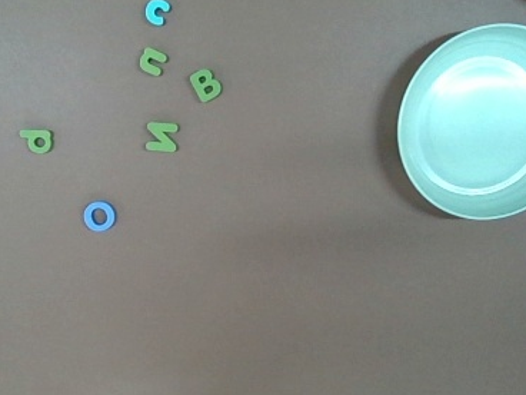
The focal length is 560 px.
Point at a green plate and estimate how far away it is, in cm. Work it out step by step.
Pixel: (496, 106)
Edges: (493, 25), (493, 218)
Apparent size = 218 − 25 = 193 px
Actual size ≈ 19.6 cm
Distance = focal length × actual size / apparent size = 560 × 19.6 / 193 = 56.9 cm
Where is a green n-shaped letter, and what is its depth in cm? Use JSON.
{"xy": [159, 129], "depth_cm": 58.0}
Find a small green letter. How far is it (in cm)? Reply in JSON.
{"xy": [206, 86], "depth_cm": 57.3}
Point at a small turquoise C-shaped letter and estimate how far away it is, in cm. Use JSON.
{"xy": [159, 6], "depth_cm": 55.5}
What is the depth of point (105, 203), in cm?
59.7
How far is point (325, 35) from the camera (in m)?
0.567
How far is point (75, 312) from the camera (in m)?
0.623
